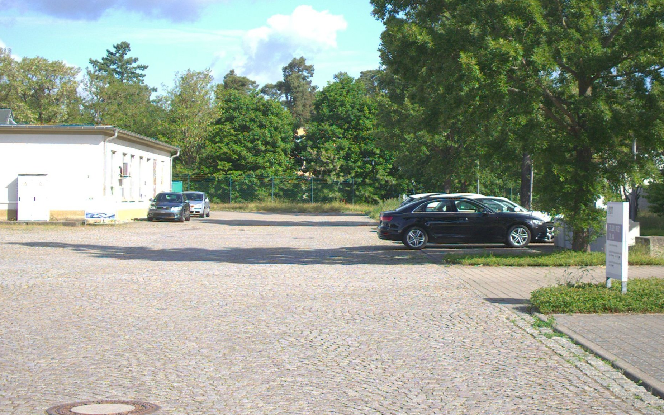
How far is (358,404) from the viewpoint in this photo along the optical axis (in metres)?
9.17

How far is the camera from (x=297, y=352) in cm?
1190

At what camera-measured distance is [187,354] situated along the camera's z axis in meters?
11.8

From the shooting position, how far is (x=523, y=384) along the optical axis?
9961mm

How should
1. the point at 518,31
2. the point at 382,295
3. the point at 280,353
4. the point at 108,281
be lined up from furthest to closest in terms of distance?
the point at 518,31
the point at 108,281
the point at 382,295
the point at 280,353

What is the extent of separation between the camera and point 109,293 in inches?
732

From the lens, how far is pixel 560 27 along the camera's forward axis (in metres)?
23.5

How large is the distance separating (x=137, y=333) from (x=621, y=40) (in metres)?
16.0

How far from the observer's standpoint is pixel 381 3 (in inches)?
1027

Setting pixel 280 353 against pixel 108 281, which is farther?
pixel 108 281

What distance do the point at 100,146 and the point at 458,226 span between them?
24.8 meters

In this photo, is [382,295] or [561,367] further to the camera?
[382,295]

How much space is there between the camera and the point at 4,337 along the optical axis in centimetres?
1333

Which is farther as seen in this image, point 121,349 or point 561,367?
point 121,349

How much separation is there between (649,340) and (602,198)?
12.9 m

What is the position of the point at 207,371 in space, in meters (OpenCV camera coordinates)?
(-1.10, 1.43, 10.79)

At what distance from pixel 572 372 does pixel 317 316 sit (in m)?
5.27

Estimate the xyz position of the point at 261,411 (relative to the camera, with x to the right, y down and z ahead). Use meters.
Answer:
(-0.51, 1.46, 8.84)

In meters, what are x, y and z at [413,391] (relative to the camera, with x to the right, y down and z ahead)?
(0.64, 1.43, 9.62)

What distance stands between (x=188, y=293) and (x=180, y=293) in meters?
0.12

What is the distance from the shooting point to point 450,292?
19210 mm

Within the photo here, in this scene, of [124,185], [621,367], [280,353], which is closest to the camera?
[621,367]

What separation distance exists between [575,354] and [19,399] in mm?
5352
